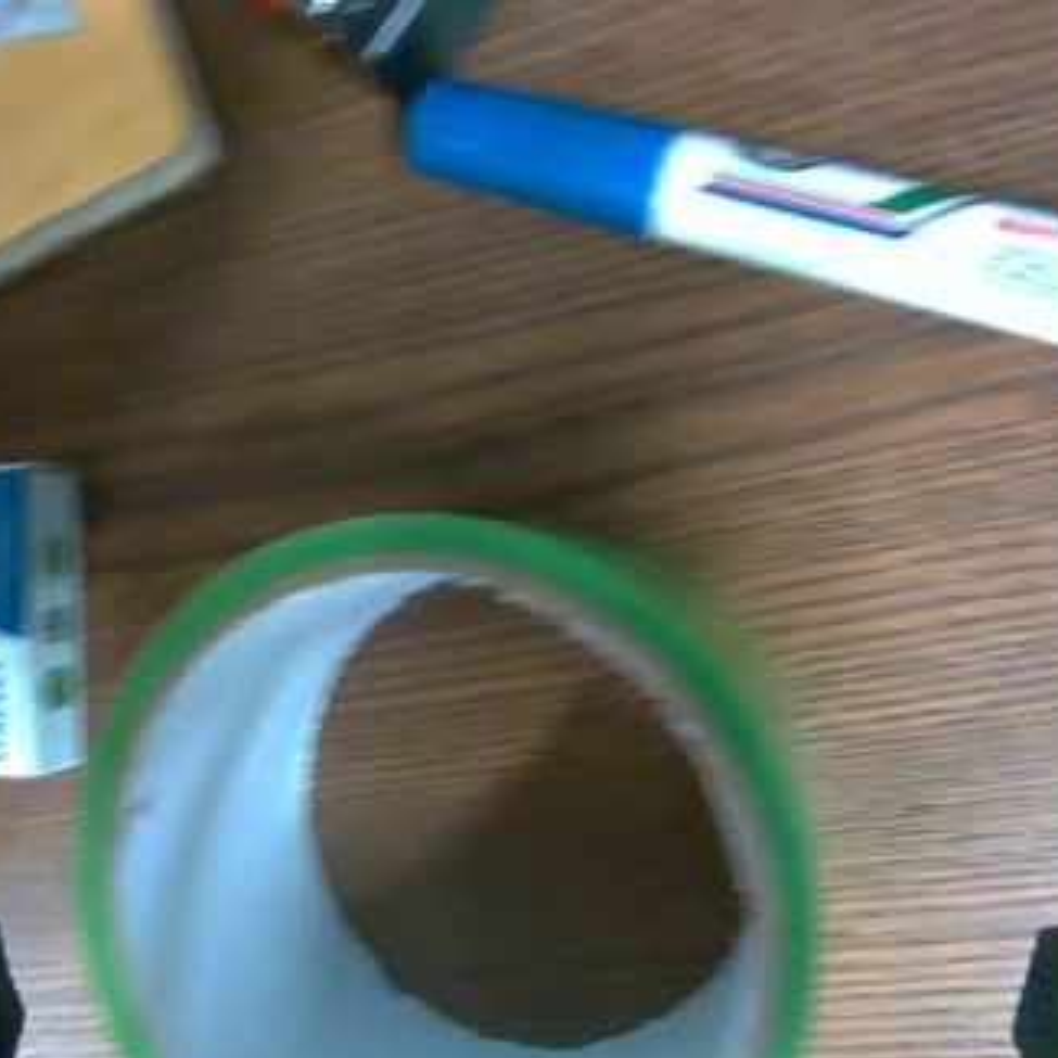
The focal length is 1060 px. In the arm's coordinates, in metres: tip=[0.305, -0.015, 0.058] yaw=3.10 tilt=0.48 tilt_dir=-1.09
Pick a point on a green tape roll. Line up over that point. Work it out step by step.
Green tape roll: pixel (450, 851)
Spot straight below the gripper: (636, 801)
Error right in the picture ≈ -0.031 m
Error up in the picture ≈ -0.010 m
Picture right, in the arm's axes = (cos(yaw), sin(yaw)) = (cos(3.10), sin(3.10)) = (-0.999, 0.042)
Picture up, in the arm's axes = (-sin(yaw), cos(yaw)) = (-0.042, -0.999)
Move = error right × picture right + error up × picture up = -0.031 × (-0.999, 0.042) + (-0.010) × (-0.042, -0.999) = (0.031, 0.009) m
New position = tip + move = (0.305, -0.015) + (0.031, 0.009) = (0.336, -0.006) m
Distance to move = √(0.031² + 0.009²) = 0.032 m
Lined up to begin with (within 0.02 m)? 0.032 ≥ 0.02, so no
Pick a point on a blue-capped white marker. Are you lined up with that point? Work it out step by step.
Blue-capped white marker: pixel (922, 242)
Spot straight below the gripper: (636, 801)
Error right in the picture ≈ 0.038 m
Error up in the picture ≈ 0.079 m
Picture right, in the arm's axes = (cos(yaw), sin(yaw)) = (cos(3.10), sin(3.10)) = (-0.999, 0.042)
Picture up, in the arm's axes = (-sin(yaw), cos(yaw)) = (-0.042, -0.999)
Move = error right × picture right + error up × picture up = 0.038 × (-0.999, 0.042) + 0.079 × (-0.042, -0.999) = (-0.041, -0.077) m
New position = tip + move = (0.305, -0.015) + (-0.041, -0.077) = (0.264, -0.092) m
Distance to move = √((-0.041)² + (-0.077)²) = 0.087 m
Lined up (within 0.02 m)? 0.087 ≥ 0.02, so no
